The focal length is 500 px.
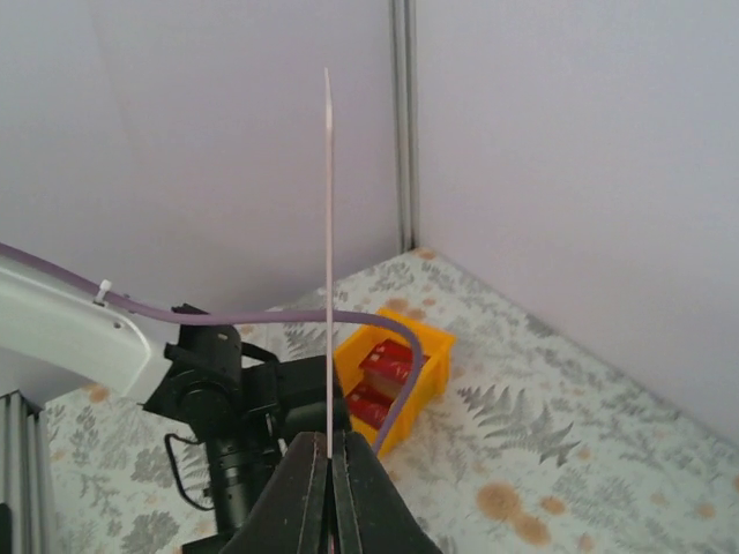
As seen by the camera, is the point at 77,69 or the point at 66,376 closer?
the point at 77,69

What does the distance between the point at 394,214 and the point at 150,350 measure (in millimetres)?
698

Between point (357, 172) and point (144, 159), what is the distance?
35.7cm

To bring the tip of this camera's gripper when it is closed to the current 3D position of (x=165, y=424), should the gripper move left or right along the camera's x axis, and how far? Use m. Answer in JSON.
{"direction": "left", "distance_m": 0.274}

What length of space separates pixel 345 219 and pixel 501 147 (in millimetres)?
305

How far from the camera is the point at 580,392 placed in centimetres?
66.5

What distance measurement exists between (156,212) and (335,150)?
30.6cm

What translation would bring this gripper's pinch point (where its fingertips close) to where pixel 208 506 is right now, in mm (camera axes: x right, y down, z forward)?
(-179, 229, 455)

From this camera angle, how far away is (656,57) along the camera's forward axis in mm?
511

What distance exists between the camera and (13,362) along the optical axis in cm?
69.1

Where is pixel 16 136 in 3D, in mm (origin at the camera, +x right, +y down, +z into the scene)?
(-431, -172, 566)

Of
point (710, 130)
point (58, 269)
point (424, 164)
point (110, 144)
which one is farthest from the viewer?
point (424, 164)

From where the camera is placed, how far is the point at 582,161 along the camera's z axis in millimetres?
624

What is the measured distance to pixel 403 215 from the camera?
968 mm

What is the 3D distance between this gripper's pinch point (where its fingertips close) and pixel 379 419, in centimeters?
56.4

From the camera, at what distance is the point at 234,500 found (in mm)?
368

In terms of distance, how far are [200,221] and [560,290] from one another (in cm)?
54.4

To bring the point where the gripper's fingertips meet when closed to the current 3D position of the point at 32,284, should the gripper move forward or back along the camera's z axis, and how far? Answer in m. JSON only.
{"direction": "forward", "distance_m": 0.195}

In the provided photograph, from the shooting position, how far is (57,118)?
582 mm

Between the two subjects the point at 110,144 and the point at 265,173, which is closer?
the point at 110,144

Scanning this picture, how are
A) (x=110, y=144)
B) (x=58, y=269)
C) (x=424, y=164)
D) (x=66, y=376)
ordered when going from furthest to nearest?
(x=424, y=164)
(x=66, y=376)
(x=110, y=144)
(x=58, y=269)

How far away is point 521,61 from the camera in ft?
2.120

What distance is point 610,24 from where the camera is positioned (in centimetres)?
53.8

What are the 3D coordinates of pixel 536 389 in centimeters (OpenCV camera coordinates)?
(21.8, 14.9, 67.3)

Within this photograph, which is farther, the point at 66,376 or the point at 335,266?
the point at 335,266

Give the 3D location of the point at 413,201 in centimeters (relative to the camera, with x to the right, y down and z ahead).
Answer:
(8.1, -14.3, 95.2)

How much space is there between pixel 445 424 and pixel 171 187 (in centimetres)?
50.2
